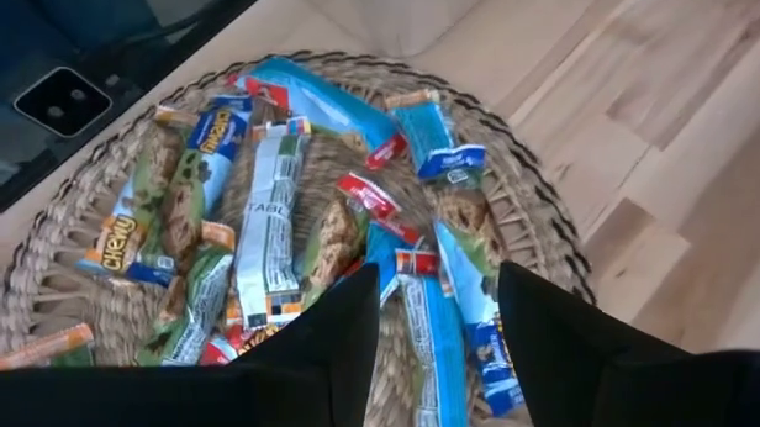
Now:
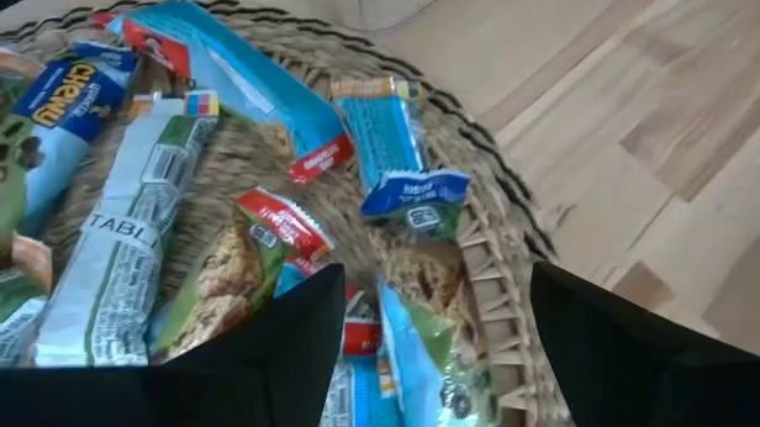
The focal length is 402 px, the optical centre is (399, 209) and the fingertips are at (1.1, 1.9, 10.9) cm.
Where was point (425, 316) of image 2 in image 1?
[465, 238]
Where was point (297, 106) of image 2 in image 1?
[365, 118]
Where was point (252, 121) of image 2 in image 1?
[336, 132]
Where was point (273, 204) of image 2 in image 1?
[358, 184]
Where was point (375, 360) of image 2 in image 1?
[437, 277]
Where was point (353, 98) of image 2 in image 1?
[402, 107]
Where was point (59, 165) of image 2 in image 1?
[218, 177]
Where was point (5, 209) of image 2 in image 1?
[195, 207]
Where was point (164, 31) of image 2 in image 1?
[272, 81]
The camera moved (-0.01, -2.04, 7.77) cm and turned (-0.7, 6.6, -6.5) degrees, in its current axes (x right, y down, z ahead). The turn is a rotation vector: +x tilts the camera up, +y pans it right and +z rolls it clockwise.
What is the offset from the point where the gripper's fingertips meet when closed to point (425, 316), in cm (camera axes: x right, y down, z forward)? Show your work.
Match in image 1: (465, 238)
Lens distortion: small
With the camera's turn undone = (465, 238) rotated by (0.7, -6.6, 6.5) degrees = (415, 237)
Disparity in y = 237 - 316 = -79 px
Pixels from centre = 237 - 209 = 28 px
Depth = (focal length · move down - pixels from centre · move ahead) / disparity = (402 · (-2.04) - 28 · 7.77) / (-79) = (-820.08 - 217.56) / (-79) = -1037.64 / (-79) = 13.1 cm
Right of the camera = (x - centre x) · depth / focal length = (425 - 399) · 13.1 / 402 = 0.8 cm
Down from the camera = (y - centre y) · depth / focal length = (316 - 209) · 13.1 / 402 = 3.5 cm
From the fingertips = (right, down, depth) - fingertips = (0.8, 3.5, 13.1) - (1.1, 1.9, 10.9) = (-0.3, 1.6, 2.2) cm
Would the fingertips close on that exact spot? no
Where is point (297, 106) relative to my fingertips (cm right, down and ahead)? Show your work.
Match in image 1: (365, 118)
Lens distortion: small
With the camera's turn undone = (365, 118) rotated by (0.7, -6.6, 6.5) degrees = (329, 105)
Disparity in x = 329 - 297 = 32 px
Pixels from centre = 329 - 399 = -70 px
Depth = (focal length · move right - pixels from centre · move ahead) / disparity = (402 · (-0.01) - (-70) · 7.77) / 32 = (-4.02 - (-543.9)) / 32 = 539.88 / 32 = 16.9 cm
Right of the camera = (x - centre x) · depth / focal length = (297 - 399) · 16.9 / 402 = -4.3 cm
Down from the camera = (y - centre y) · depth / focal length = (106 - 209) · 16.9 / 402 = -4.3 cm
From the fingertips = (right, down, depth) - fingertips = (-4.3, -4.3, 16.9) - (1.1, 1.9, 10.9) = (-5.4, -6.2, 6.0) cm
Would the fingertips close on that exact spot? no
